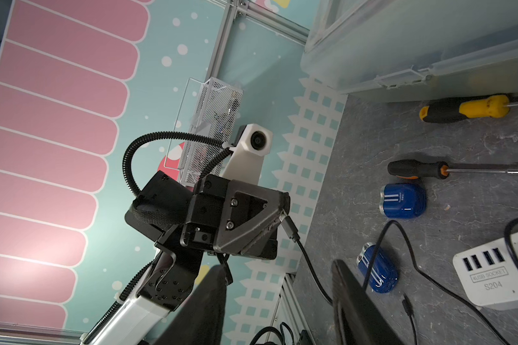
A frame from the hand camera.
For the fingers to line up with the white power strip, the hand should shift 217 mm to the right.
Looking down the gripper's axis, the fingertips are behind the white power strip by 91 mm.
